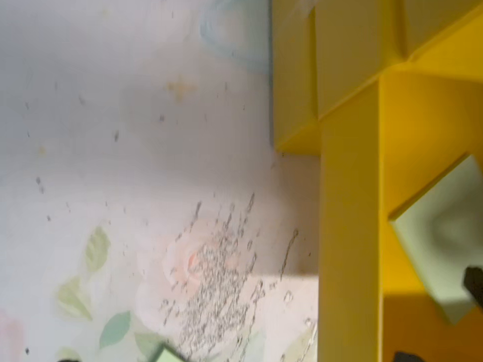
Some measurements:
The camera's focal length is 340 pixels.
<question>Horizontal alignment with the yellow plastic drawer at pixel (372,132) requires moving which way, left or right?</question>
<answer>right</answer>
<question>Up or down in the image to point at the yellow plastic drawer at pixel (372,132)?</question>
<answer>up</answer>
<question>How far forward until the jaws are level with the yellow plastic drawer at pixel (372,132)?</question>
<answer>~7.8 cm</answer>
